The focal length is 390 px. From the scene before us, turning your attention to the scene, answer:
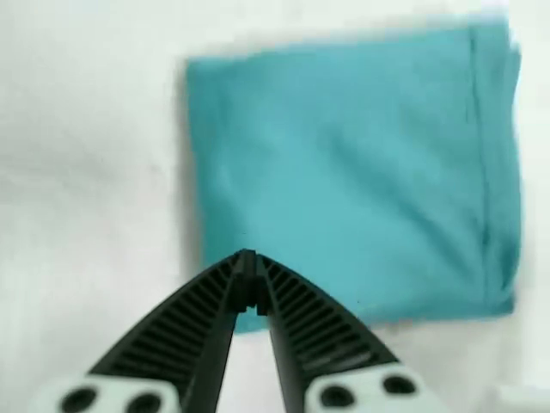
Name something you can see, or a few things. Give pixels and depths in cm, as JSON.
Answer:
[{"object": "teal shirt", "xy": [352, 172], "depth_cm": 21.4}]

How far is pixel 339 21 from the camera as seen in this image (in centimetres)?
21.9

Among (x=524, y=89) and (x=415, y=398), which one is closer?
(x=415, y=398)

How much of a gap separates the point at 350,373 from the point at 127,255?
0.16 metres

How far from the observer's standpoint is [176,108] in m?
0.21

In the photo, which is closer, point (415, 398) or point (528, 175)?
point (415, 398)

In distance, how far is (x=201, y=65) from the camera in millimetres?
210

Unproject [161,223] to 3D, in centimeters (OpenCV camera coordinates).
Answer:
(-6.1, 0.8, 20.8)

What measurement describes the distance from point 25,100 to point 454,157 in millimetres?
234

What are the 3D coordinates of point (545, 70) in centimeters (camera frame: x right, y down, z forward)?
(16.2, -8.2, 23.1)

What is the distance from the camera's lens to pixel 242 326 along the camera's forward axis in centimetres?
20.8

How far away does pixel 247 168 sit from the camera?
209mm

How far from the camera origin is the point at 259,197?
0.21 m

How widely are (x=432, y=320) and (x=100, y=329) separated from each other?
0.595ft

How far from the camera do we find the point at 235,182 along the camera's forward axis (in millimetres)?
208

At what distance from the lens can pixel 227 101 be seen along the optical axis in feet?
0.68

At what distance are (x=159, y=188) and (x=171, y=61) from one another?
0.07 meters
